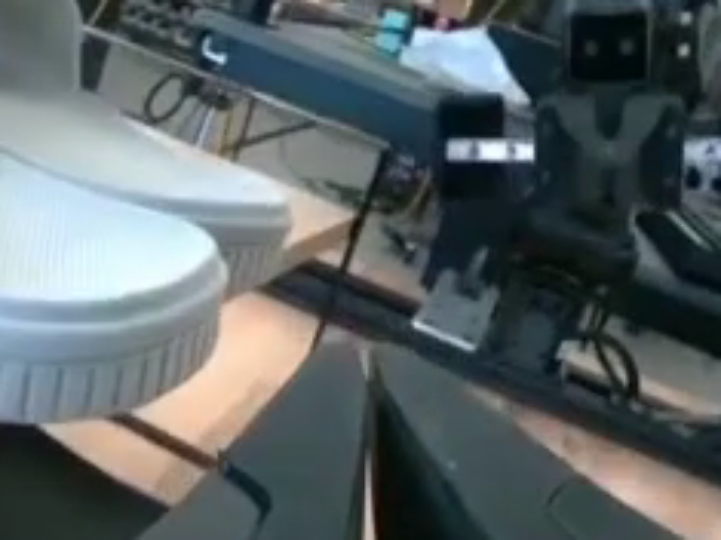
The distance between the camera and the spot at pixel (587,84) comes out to 52.1 cm.
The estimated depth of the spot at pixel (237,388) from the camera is 55.6 cm.
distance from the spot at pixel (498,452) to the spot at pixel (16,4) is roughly 31.1 cm
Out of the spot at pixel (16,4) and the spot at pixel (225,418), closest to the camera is the spot at pixel (16,4).
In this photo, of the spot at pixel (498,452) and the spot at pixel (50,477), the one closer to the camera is the spot at pixel (498,452).
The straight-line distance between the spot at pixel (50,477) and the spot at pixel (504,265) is 39.1 cm.
